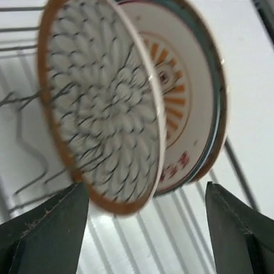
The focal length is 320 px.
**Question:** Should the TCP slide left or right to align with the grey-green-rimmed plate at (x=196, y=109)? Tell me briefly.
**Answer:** Right, that's it.

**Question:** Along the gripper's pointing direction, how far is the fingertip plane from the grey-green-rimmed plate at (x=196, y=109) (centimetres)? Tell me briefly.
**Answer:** 13.0 centimetres from the fingertips.

